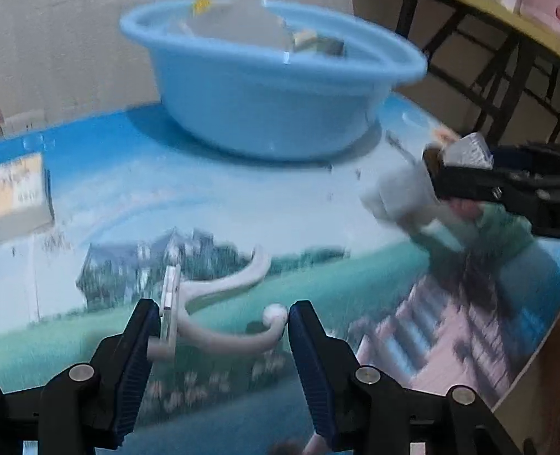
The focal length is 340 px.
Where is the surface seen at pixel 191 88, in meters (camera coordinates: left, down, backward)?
(0.056, -0.092, -0.204)

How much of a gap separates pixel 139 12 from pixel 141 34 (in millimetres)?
102

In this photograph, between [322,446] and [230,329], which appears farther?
[230,329]

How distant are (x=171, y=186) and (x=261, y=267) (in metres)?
0.088

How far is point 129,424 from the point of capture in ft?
0.223

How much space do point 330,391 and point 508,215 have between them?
291mm

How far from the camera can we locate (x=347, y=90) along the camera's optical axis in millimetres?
196

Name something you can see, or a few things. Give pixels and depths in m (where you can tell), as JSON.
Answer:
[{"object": "side shelf", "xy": [469, 0], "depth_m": 0.483}, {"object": "white plastic hook", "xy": [224, 340]}, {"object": "yellow-and-white carton", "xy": [16, 196], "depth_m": 0.158}]

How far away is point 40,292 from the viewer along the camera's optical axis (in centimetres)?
14.4

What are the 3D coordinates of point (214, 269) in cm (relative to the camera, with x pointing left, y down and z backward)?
(3.4, 2.3, -17.8)

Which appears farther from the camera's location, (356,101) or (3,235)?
(356,101)

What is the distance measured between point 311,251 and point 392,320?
6.2cm

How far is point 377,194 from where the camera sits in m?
0.251

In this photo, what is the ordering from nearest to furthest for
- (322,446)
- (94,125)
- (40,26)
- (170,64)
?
1. (322,446)
2. (170,64)
3. (94,125)
4. (40,26)

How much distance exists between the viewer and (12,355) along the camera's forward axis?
0.116 m

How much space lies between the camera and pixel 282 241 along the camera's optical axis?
0.200m

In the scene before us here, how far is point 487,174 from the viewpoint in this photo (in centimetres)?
15.7

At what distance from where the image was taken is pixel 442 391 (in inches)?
5.75
